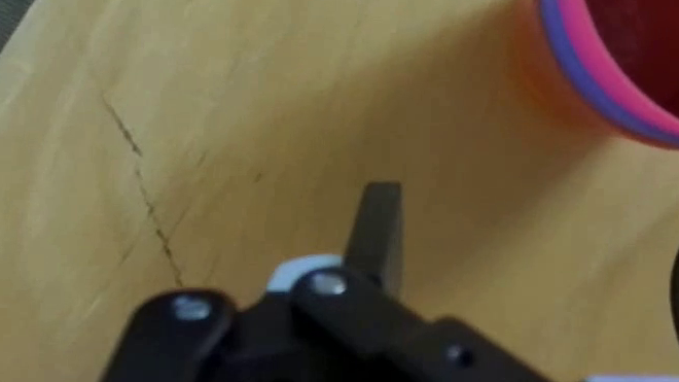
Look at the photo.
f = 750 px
Prompt: Which object, the point at (627, 223) or the point at (301, 378), has more distance to the camera? Tell me briefly.
Response: That would be the point at (627, 223).

Prompt: Between the point at (187, 122) and the point at (213, 223), what's the distance? Tell me briefly.
Response: That's roughly 34 mm.

Prompt: depth of the point at (213, 223)
Tell me briefly.
Response: Maybe 257 mm.

Prompt: depth from camera for the point at (191, 201)
Tell me briefly.
Response: 257 mm from the camera.

Prompt: Camera distance of the point at (650, 159)? Tell me briefly.
Response: 249 mm or so.

Prompt: How far would I have to move to get from the point at (191, 201) to the point at (650, 159) in a straight line? Tell me briefly.
Response: Roughly 155 mm.

Prompt: Tell me if the point at (205, 197) is nearer to the camera than 100 mm.
Response: No

